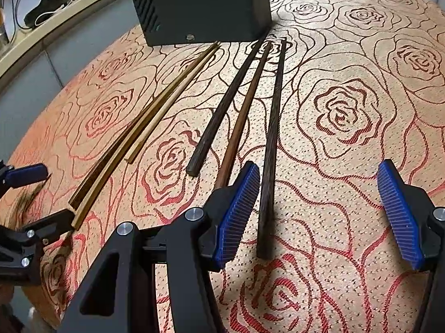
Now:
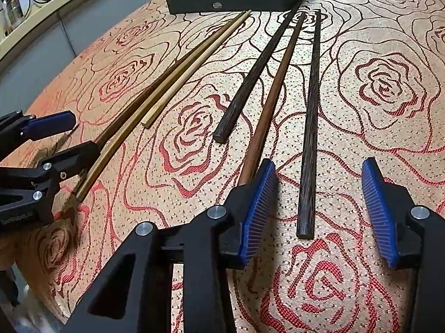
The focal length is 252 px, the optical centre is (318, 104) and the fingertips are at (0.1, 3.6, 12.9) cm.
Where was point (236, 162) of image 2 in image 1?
[206, 194]
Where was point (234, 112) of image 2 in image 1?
[204, 147]
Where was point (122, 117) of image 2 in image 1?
[107, 153]
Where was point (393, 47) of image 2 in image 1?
[353, 73]
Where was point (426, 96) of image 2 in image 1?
[381, 122]
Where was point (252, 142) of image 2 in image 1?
[219, 174]
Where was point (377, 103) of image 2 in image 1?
[333, 132]
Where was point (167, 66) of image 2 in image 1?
[145, 103]
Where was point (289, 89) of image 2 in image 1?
[252, 123]
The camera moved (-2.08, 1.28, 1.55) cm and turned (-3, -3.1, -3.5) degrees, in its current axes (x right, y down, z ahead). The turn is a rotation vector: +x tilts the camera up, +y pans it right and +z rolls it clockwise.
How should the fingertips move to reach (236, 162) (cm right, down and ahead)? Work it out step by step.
In image 1: (206, 194)
Lens distortion: too large to triangulate
Depth by eye ≈ 13.5 cm
Right of the camera ≈ -4.7 cm
Down from the camera ≈ 3.3 cm
From the fingertips = (right, down, depth) - fingertips = (-4.7, 3.3, 13.5) - (0.1, 3.6, 12.9) = (-4.8, -0.3, 0.6) cm
Between the fingers? maybe
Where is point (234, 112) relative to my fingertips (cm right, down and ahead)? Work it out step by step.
In image 1: (204, 147)
Lens distortion: too large to triangulate
Depth by eye ≈ 15.8 cm
Right of the camera ≈ -5.5 cm
Down from the camera ≈ 0.5 cm
From the fingertips = (right, down, depth) - fingertips = (-5.5, 0.5, 15.8) - (0.1, 3.6, 12.9) = (-5.6, -3.1, 2.9) cm
Between the fingers? no
